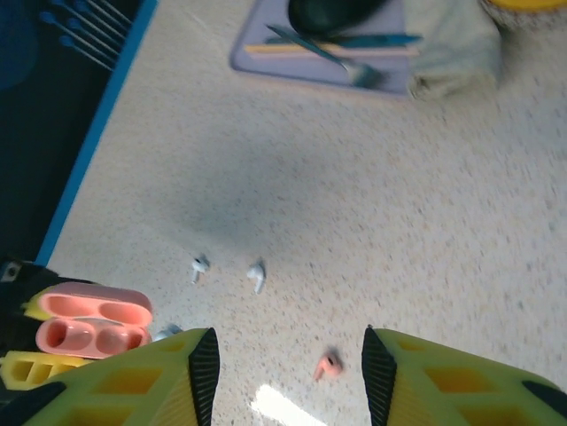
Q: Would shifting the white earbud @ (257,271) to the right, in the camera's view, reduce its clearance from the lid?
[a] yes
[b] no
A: b
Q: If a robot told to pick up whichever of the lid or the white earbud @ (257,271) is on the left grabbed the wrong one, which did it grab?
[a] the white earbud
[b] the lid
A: a
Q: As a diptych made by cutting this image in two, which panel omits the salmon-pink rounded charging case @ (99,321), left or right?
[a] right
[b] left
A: a
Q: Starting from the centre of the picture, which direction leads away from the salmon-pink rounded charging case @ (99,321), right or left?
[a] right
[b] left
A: a
